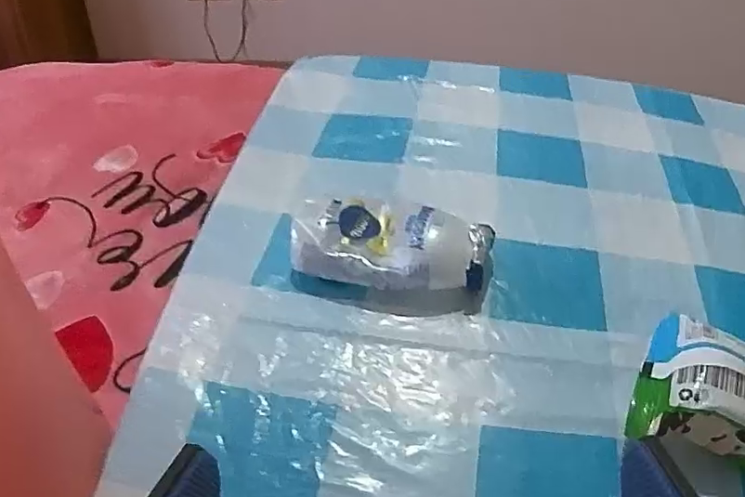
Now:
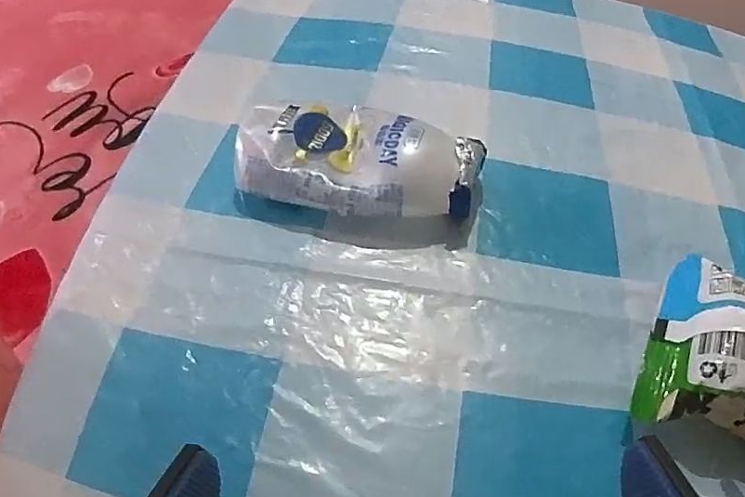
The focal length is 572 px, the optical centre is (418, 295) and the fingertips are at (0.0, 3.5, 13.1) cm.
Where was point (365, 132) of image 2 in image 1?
[395, 221]
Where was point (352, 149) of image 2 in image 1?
[386, 235]
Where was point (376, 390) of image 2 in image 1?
[412, 426]
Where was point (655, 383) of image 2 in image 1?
[643, 411]
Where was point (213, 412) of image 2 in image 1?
[283, 446]
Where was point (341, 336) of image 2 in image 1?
[384, 386]
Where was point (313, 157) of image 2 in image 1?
[355, 243]
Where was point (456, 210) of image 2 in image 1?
[472, 283]
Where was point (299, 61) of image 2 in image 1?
[334, 155]
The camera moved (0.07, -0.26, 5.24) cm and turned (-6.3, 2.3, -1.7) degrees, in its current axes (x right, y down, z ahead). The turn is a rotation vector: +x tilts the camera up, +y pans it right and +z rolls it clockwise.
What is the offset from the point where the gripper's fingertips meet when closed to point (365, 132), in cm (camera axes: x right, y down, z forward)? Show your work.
In image 1: (395, 221)
Lens distortion: too large to triangulate
Depth by eye ~ 21.6 cm
Right of the camera ~ -2.1 cm
Down from the camera ~ -6.4 cm
From the fingertips = (right, down, depth) - fingertips = (-2.1, -6.4, 21.6) - (0.0, 3.5, 13.1) = (-2.1, -9.9, 8.5) cm
Between the fingers? no
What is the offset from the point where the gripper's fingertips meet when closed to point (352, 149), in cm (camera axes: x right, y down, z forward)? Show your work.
In image 1: (386, 235)
Lens distortion: too large to triangulate
Depth by eye ~ 21.1 cm
Right of the camera ~ -2.5 cm
Down from the camera ~ -5.6 cm
From the fingertips = (right, down, depth) - fingertips = (-2.5, -5.6, 21.1) - (0.0, 3.5, 13.1) = (-2.5, -9.1, 8.0) cm
Between the fingers? no
